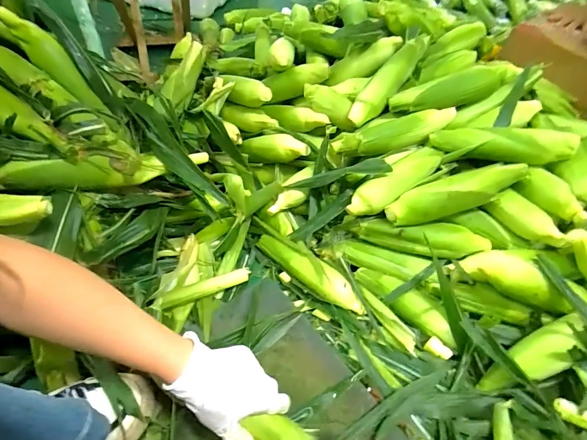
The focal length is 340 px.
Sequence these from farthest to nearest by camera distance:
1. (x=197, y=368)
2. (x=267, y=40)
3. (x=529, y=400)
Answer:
(x=267, y=40) > (x=529, y=400) > (x=197, y=368)

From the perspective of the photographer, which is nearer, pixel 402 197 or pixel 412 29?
pixel 402 197

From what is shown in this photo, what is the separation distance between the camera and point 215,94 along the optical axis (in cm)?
71.0

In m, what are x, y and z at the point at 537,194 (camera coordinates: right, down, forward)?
(0.402, -0.041, 0.561)

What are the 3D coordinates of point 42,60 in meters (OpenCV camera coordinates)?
(-0.383, -0.244, 0.518)

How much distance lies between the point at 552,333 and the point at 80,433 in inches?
23.11

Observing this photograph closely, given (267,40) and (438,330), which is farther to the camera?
(267,40)

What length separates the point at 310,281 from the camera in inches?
23.26

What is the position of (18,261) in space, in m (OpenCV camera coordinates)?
(-0.232, 0.035, 0.287)

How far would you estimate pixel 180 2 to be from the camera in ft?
2.67

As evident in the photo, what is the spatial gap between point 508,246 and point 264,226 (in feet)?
1.42

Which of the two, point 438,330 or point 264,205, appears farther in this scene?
point 264,205

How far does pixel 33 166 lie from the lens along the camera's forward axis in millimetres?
466

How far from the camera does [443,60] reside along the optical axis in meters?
0.73

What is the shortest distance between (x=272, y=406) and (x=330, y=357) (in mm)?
158

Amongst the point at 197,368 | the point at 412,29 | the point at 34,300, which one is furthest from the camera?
the point at 412,29

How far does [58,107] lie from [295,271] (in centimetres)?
45.2

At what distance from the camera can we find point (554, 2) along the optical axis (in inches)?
53.97

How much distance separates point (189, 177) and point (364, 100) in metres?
0.37

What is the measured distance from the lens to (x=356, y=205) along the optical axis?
0.59 m

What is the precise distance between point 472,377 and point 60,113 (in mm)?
748

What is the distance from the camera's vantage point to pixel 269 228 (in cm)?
65.8

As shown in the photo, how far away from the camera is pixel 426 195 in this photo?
55.6 cm
